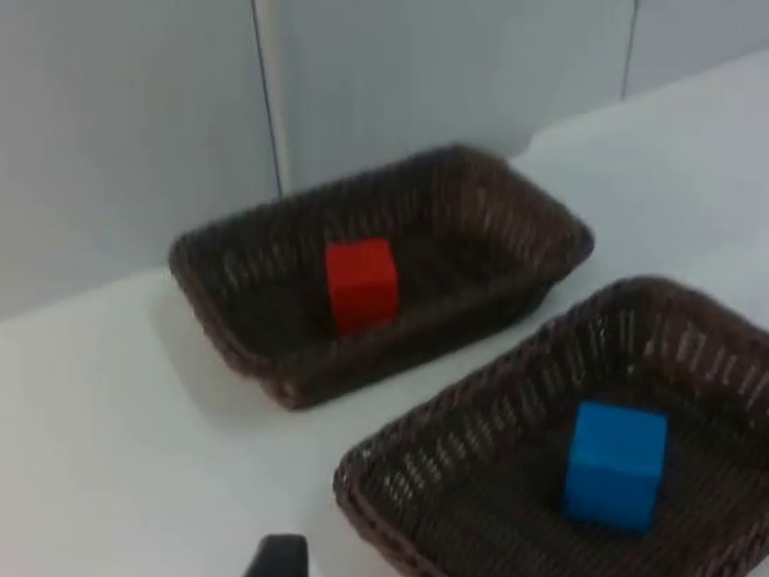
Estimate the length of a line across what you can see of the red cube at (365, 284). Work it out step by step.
Physical size: about 5.0 cm
Edge pixels: (330, 290), (397, 280)
Size in the image = sqrt((397 - 330)^2 + (290 - 280)^2) = 68 px
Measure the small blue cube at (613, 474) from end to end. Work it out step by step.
Physical size: about 6.9 cm
Edge pixels: (605, 523), (626, 409)
Size in the image = sqrt((626 - 605)^2 + (523 - 409)^2) = 116 px
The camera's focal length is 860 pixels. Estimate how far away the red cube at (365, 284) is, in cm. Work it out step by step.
Depth = focal length * physical size / size in the image = 860 * 5.0 / 68 = 63.2 cm
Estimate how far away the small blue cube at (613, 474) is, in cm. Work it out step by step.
Depth = focal length * physical size / size in the image = 860 * 6.9 / 116 = 51.2 cm
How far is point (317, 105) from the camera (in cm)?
76.6
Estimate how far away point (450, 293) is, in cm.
69.5
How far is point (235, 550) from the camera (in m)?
0.553
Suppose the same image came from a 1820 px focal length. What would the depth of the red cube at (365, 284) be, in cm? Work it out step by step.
Depth = focal length * physical size / size in the image = 1820 * 5.0 / 68 = 133.8 cm
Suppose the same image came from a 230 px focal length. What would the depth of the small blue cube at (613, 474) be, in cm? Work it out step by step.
Depth = focal length * physical size / size in the image = 230 * 6.9 / 116 = 13.7 cm
